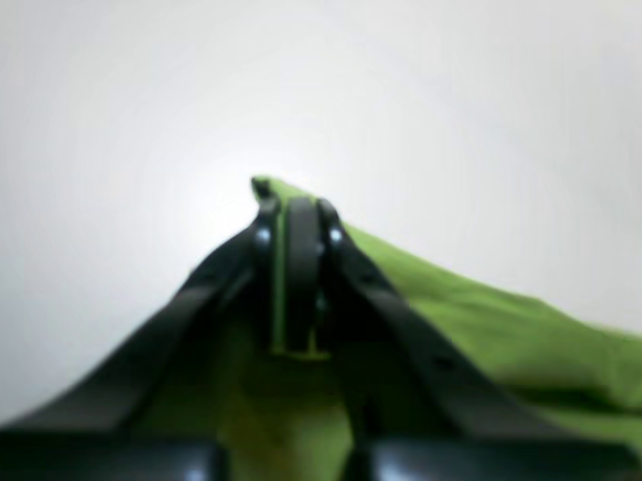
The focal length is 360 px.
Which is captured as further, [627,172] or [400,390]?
[627,172]

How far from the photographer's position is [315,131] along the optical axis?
0.225 m

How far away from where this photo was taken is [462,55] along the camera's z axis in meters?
0.279

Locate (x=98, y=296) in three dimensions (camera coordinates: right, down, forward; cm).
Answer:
(-10.7, 2.7, 16.5)

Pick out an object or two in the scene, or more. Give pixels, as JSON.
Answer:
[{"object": "T-shirt", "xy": [521, 333]}]

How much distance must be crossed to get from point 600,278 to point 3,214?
0.334 m

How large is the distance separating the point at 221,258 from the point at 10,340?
13.5 centimetres

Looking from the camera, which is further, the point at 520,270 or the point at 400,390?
the point at 520,270

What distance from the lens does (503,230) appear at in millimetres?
229

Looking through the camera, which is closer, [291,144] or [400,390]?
[400,390]

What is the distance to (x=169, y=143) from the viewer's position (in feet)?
0.660

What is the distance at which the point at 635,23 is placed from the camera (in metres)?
0.343

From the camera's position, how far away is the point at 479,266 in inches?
8.56

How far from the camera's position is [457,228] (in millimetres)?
223

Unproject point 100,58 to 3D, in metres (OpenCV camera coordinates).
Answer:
(-0.136, -0.112, 0.212)

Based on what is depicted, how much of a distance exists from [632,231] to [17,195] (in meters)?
0.365

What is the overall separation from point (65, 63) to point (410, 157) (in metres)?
0.218

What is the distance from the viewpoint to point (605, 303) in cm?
22.7
